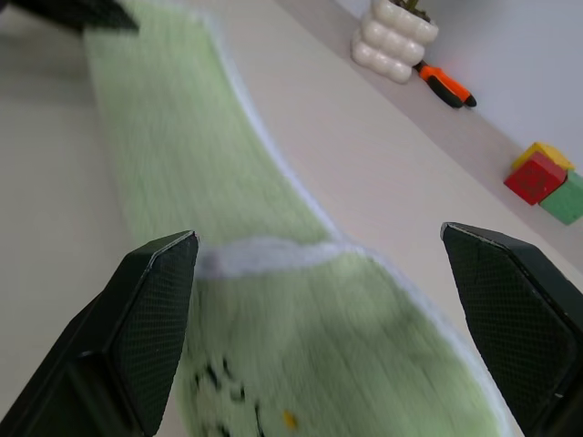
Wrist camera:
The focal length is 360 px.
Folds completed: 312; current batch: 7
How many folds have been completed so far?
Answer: 312 folds have been completed so far.
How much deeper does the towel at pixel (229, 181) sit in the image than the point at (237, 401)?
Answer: 86 mm
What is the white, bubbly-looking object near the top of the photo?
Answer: A small pot or planter
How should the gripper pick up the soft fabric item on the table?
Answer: Pinch it gently by an edge and lift slowly so it doesn't bunch up or drag.
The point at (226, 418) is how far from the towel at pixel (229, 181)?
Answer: 115 mm
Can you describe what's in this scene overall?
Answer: A light green towel with white edging lies across a pale table, with two dark gripper fingers in the foreground. Farther back are a white bumpy pot, something with orange and black handles, and red, yellow and green blocks. Another dark object touches the far end of the towel.
